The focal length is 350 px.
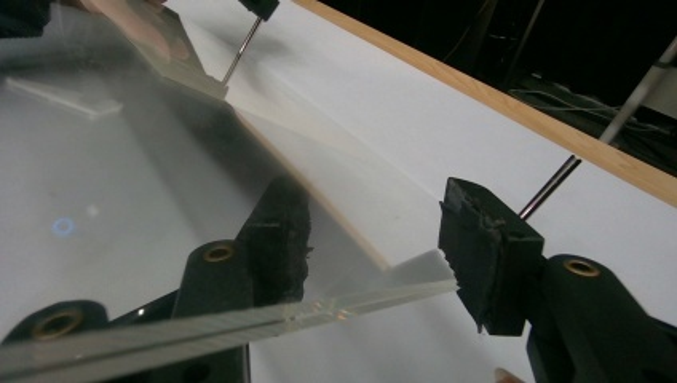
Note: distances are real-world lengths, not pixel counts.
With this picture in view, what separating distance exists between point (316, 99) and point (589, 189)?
23.6cm

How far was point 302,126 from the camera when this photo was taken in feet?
0.943

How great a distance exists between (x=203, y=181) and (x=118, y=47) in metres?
0.245

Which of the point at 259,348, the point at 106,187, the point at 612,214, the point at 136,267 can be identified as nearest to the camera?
the point at 259,348

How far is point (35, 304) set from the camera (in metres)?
0.160

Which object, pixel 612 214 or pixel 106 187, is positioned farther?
pixel 612 214

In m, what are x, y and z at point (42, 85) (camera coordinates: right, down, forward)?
(-0.256, -0.092, 0.298)

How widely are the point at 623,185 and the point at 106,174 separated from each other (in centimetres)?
37.8

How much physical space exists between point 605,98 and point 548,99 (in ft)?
0.869

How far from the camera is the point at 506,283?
0.074 metres

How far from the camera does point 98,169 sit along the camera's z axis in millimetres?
229

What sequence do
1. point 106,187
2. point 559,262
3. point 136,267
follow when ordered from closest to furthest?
point 559,262
point 136,267
point 106,187

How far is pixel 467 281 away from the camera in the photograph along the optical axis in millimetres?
87

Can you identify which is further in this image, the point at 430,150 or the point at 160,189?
the point at 430,150

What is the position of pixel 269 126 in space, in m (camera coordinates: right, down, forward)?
(-0.056, -0.052, 0.283)

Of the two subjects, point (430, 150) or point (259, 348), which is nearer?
point (259, 348)

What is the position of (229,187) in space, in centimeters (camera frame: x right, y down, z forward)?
(-7.1, -0.2, 22.7)

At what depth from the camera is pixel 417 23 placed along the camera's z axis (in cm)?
147.3

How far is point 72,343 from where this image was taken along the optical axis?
0.052 metres

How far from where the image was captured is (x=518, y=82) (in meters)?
1.938

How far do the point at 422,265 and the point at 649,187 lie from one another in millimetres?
257

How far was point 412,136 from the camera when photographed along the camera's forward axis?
294 millimetres

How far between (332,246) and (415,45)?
154.2 centimetres
